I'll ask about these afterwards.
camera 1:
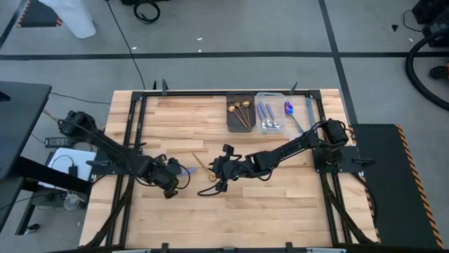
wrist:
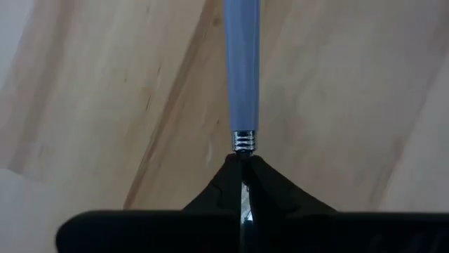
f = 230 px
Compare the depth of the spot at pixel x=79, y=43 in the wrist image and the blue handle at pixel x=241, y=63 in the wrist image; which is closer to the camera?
the blue handle at pixel x=241, y=63 in the wrist image
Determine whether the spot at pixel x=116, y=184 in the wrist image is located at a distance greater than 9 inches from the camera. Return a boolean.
false
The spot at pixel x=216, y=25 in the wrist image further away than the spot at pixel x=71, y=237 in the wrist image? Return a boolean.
true
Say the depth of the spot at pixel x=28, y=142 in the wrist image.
around 5.2 inches
